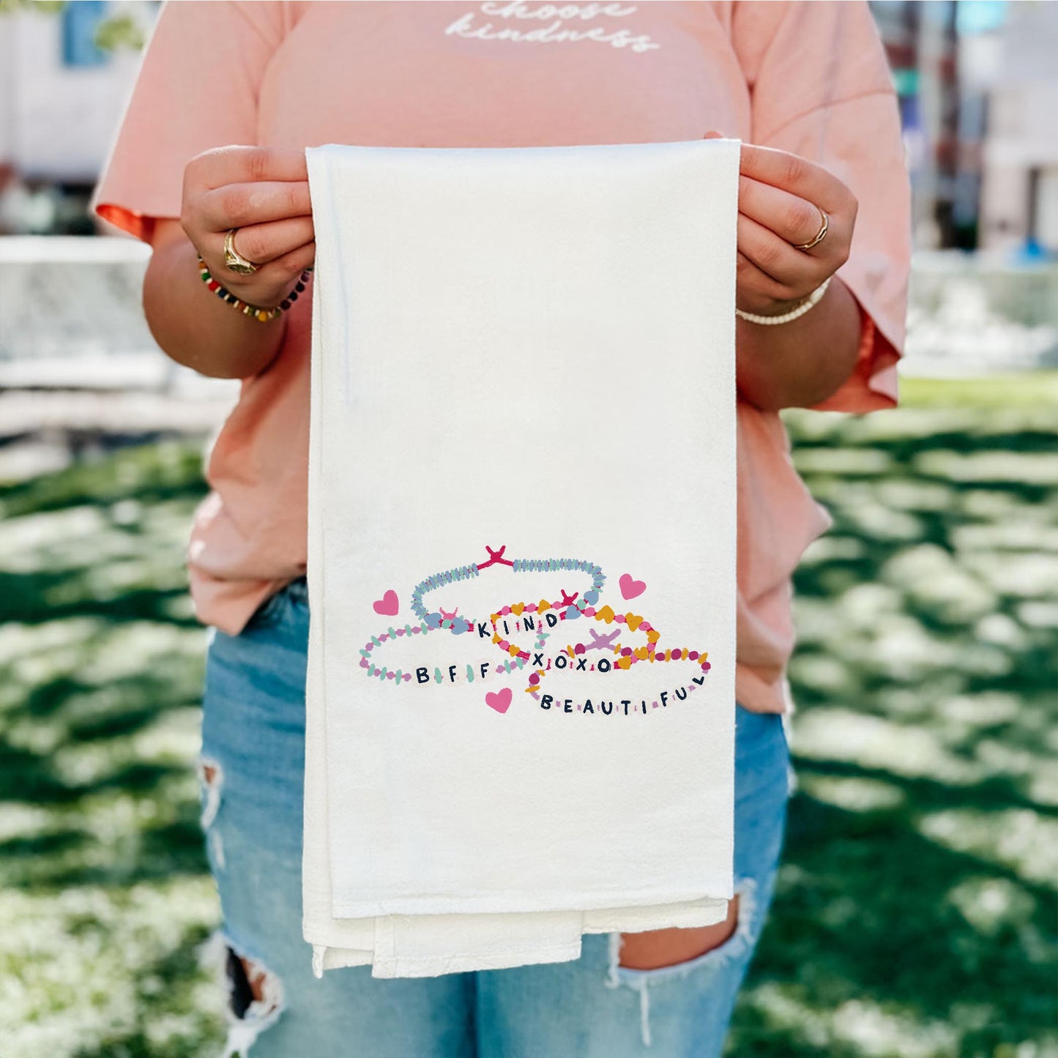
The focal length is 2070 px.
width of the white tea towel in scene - 26 cm
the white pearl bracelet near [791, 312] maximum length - 6 cm
